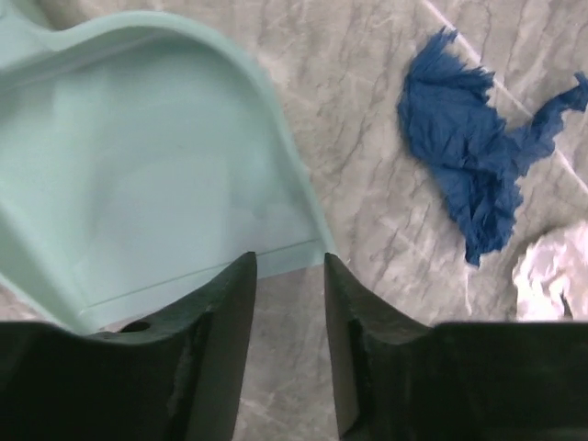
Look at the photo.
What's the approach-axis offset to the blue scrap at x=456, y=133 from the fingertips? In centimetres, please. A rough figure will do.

Around 3 centimetres forward.

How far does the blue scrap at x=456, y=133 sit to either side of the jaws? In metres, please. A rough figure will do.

About 0.07 metres to the right, I think.

